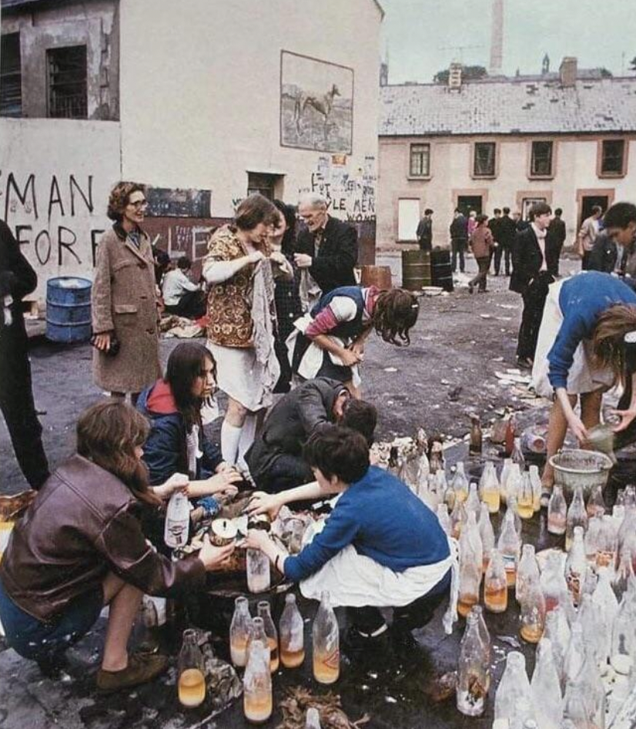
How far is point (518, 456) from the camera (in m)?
4.520
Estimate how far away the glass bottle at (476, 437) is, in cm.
514.1
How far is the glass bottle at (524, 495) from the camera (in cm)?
413.3
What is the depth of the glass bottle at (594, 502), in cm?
389.1
